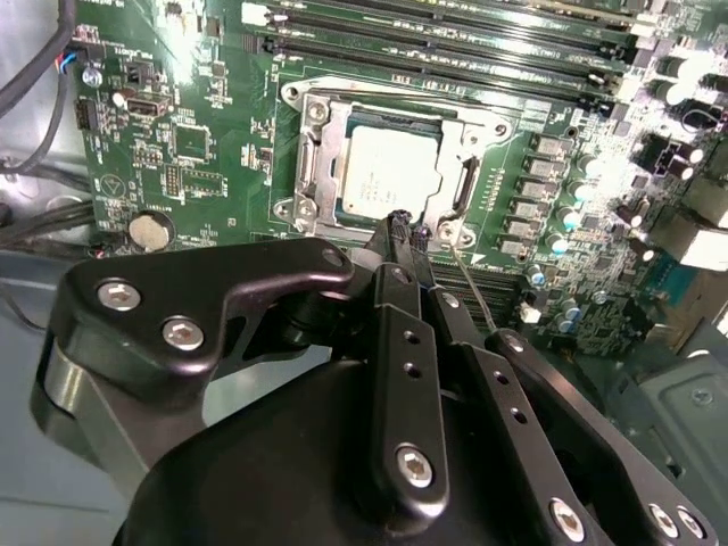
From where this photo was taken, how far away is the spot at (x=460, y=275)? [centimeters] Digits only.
24.0
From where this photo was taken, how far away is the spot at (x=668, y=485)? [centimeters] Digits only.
8.9
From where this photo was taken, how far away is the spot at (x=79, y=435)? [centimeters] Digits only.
7.7
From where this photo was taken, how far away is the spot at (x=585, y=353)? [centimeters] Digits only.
26.5
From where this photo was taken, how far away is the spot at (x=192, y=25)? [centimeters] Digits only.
18.4
